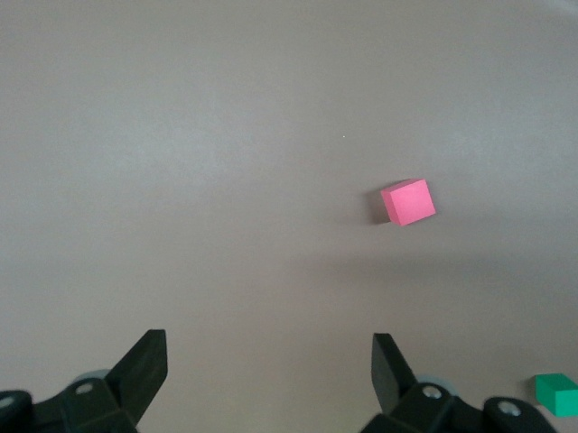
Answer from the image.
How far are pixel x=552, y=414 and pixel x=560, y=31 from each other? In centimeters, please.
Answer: 69.6 centimeters
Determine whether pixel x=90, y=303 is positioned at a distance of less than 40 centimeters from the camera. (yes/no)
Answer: No
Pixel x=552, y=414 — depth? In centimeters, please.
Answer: 66.6 centimeters
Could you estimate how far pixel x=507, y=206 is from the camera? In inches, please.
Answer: 24.4 inches
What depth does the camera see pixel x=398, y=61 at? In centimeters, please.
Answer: 59.0 centimeters
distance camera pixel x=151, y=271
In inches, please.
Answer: 25.1 inches
